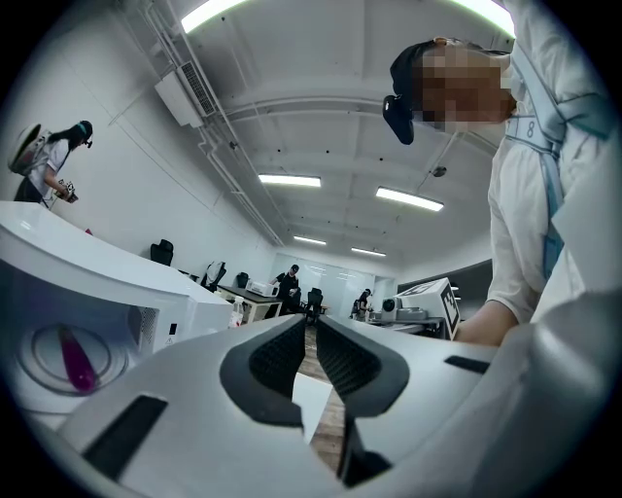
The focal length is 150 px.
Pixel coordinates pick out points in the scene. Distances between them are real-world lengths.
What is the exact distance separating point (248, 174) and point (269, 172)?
21.55 inches

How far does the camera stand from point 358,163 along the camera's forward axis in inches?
104.39

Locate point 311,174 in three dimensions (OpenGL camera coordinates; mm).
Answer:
(24, 1694, -3279)

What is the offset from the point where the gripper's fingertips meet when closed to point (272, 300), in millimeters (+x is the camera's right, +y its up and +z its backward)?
(-698, -936, -2435)

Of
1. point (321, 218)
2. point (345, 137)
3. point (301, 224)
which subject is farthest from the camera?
point (301, 224)

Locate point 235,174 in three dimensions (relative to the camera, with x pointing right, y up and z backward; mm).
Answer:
(-1762, 1685, -3050)

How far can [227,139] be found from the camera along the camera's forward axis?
2.23 metres

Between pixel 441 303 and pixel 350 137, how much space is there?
2.82 meters

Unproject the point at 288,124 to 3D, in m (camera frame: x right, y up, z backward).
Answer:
(-0.393, 2.157, -2.142)

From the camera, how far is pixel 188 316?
193mm

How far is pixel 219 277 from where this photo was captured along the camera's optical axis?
313.1 cm

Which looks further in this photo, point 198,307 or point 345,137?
point 345,137

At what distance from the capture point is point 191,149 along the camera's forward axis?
6.591ft

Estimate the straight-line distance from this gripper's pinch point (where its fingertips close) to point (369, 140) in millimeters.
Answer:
2915

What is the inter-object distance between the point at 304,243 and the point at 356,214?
2587 millimetres

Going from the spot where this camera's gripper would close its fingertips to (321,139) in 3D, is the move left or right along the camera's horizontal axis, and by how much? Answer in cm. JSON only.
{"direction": "right", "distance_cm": 18.9}

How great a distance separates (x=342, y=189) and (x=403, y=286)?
4.48m

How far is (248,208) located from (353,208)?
117.56 inches

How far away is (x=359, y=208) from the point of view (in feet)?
13.17

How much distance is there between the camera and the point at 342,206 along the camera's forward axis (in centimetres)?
415.7

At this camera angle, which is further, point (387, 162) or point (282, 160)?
point (282, 160)

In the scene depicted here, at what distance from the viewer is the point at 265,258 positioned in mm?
5963

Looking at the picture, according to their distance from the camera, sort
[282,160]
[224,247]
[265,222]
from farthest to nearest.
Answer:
[265,222] > [224,247] > [282,160]

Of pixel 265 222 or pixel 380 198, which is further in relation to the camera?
pixel 265 222

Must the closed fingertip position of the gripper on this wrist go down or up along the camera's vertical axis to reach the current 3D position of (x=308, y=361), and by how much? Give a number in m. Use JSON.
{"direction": "down", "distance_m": 1.747}

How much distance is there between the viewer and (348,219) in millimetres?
4706

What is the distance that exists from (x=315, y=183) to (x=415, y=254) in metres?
4.74
